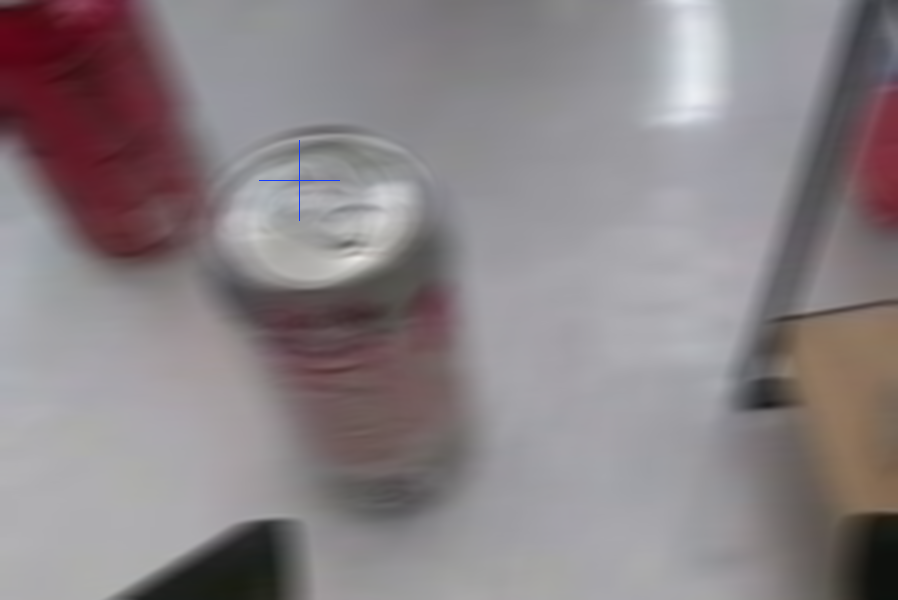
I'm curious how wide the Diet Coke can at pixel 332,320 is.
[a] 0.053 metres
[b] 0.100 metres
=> [a]
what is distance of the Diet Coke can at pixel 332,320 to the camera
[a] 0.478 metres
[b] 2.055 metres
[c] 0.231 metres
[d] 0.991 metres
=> [c]
